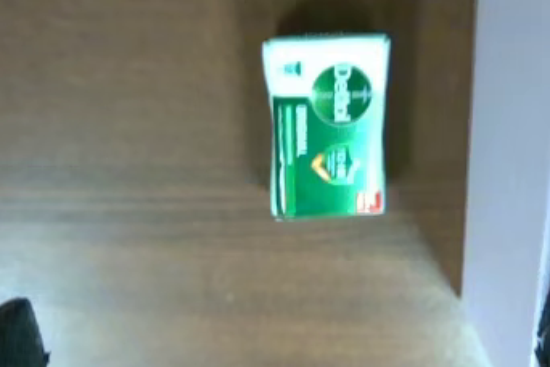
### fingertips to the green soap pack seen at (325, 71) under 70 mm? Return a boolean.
false

